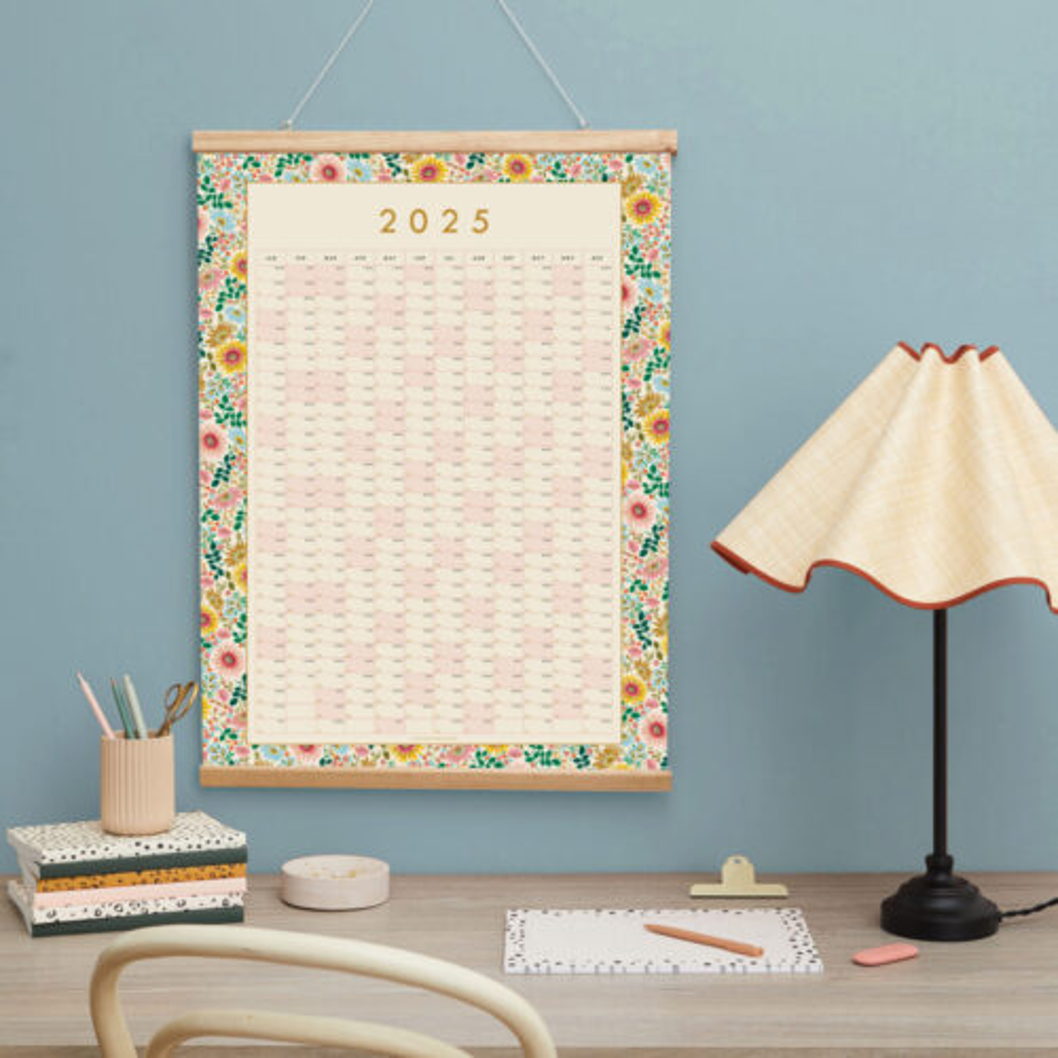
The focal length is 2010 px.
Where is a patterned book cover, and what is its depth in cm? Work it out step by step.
Position in the image: (123, 849)
Edges: (15, 851), (244, 843)
Size in pixels = √((244 - 15)² + (851 - 843)²) = 229 px
Physical size ≈ 20.6 cm
Distance = focal length × physical size / size in pixels = 2010 × 20.6 / 229 = 180.8 cm
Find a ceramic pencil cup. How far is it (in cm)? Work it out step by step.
Position in the image: (136, 783)
Edges: (136, 832), (138, 739)
Size in pixels = √((138 - 136)² + (832 - 739)²) = 93 px
Physical size ≈ 8.6 cm
Distance = focal length × physical size / size in pixels = 2010 × 8.6 / 93 = 185.9 cm
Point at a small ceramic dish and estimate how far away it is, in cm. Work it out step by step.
Position in the image: (335, 883)
Edges: (284, 883), (388, 881)
Size in pixels = √((388 - 284)² + (883 - 881)²) = 104 px
Physical size ≈ 9.6 cm
Distance = focal length × physical size / size in pixels = 2010 × 9.6 / 104 = 185.5 cm
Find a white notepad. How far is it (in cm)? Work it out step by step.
Position in the image: (657, 951)
Edges: (508, 942), (813, 942)
Size in pixels = 813 - 508 = 305 px
Physical size ≈ 26.5 cm
Distance = focal length × physical size / size in pixels = 2010 × 26.5 / 305 = 174.6 cm
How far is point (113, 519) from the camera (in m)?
2.007
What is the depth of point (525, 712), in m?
1.990
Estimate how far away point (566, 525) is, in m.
1.986
